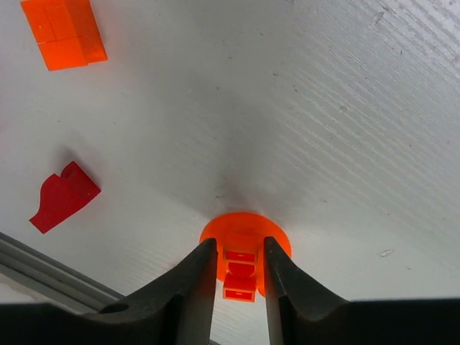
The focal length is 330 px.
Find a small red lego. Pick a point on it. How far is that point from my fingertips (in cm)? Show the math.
Where the fingertips would meet: pixel (240, 244), depth ≈ 14.9 cm
Small red lego: pixel (68, 191), depth ≈ 14.6 cm
Forward = object depth - fingertip depth = 14.6 - 14.9 = -0.3 cm
Right of the fingertips ≈ -7.7 cm
Down from the fingertips ≈ -2.4 cm
Distance = √(forward² + right² + down²) = √((-0.3)² + (-7.7)² + (-2.4)²) = 8.1 cm
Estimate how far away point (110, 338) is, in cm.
4.5
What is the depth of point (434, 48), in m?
0.114
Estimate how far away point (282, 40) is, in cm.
11.8
